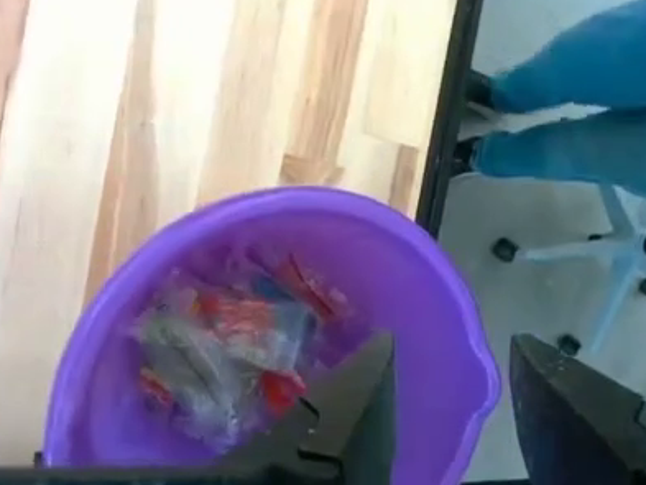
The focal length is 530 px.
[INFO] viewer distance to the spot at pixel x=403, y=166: 35.4 centimetres
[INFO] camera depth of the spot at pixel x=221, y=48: 31.1 centimetres
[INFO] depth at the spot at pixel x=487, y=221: 133.8 centimetres
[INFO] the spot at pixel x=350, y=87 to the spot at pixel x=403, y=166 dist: 6.1 centimetres
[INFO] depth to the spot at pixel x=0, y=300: 28.6 centimetres
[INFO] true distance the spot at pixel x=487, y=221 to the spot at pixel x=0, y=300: 120.5 centimetres
